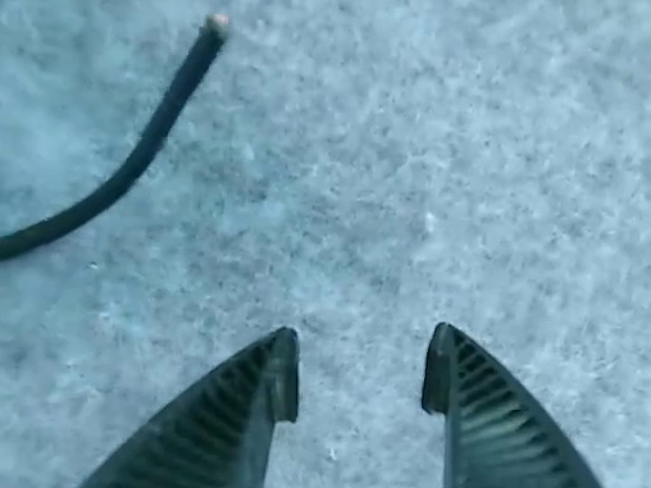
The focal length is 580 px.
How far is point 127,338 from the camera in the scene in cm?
14.0

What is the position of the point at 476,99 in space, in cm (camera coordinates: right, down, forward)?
(3.8, -3.6, 14.3)

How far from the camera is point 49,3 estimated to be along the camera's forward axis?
0.13 meters

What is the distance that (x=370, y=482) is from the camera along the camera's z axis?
14.7cm

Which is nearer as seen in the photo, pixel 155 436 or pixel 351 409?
pixel 155 436

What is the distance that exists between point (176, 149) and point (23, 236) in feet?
0.13

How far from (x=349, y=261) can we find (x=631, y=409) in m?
0.09

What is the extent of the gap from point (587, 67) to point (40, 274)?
0.470 feet

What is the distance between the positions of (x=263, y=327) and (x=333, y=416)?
0.03 metres

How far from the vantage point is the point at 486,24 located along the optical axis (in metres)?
0.14

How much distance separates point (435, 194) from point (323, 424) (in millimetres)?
64

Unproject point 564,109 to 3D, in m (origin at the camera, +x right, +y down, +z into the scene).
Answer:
(0.061, -0.034, 0.145)

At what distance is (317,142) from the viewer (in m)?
0.14

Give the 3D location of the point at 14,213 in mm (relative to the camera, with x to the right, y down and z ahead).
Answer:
(-71, -7, 136)

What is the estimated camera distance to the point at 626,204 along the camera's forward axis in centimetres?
14.8

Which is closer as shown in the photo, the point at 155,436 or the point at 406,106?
the point at 155,436

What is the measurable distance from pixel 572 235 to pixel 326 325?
0.07 m

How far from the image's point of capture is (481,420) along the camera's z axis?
95 millimetres

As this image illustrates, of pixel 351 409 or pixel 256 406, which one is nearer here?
pixel 256 406

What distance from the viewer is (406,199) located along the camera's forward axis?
0.468 feet

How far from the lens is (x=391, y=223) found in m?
0.14
